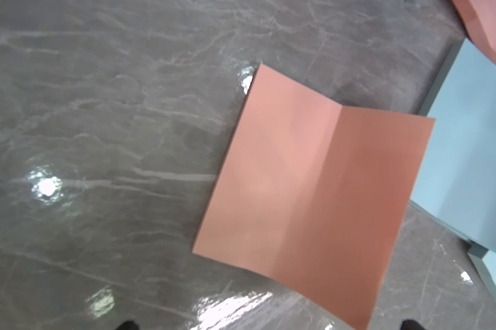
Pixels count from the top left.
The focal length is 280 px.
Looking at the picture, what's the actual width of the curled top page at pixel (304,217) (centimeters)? About 7.0 cm
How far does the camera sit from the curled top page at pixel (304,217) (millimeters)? About 123 mm
